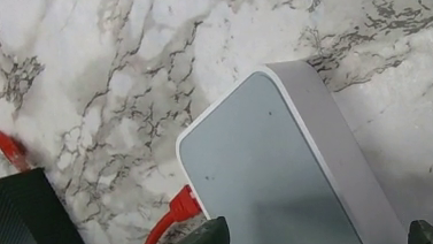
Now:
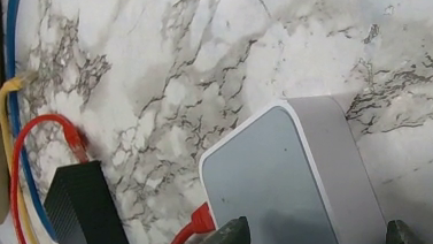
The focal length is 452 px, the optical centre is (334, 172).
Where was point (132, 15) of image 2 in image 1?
[63, 11]
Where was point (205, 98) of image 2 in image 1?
[154, 85]
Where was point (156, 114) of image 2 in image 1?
[102, 109]
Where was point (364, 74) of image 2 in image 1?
[312, 40]
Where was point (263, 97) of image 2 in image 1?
[215, 76]
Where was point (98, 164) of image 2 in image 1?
[41, 170]
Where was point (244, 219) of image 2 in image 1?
moved
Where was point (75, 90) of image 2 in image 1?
[3, 98]
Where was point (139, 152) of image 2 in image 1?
[87, 151]
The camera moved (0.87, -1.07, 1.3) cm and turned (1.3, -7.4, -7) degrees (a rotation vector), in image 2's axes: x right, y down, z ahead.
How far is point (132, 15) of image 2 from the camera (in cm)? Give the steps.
In image 1: (63, 11)
Lens distortion: too large to triangulate
Depth ≈ 25.7 cm
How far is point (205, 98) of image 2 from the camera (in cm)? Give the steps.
In image 1: (154, 85)
Lens distortion: small
With the camera's turn undone = (154, 85) rotated by (-1.3, 7.4, 7) degrees = (230, 82)
Parallax in x = 230 - 205 = 25 px
Pixels from centre = 230 - 334 = -104 px
Depth = (focal length × move right - pixels from centre × move ahead) / parallax = (452 × 0.87 - (-104) × 1.3) / 25 = (393.24 - (-135.2)) / 25 = 528.44 / 25 = 21.1 cm
